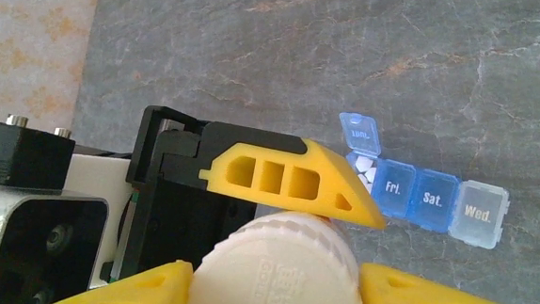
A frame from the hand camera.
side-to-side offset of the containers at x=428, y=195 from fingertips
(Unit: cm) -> right by 11
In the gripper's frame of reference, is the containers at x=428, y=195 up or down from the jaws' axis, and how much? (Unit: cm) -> down by 7
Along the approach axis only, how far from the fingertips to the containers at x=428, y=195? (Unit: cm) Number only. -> 14
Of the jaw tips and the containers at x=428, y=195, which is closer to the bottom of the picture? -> the jaw tips
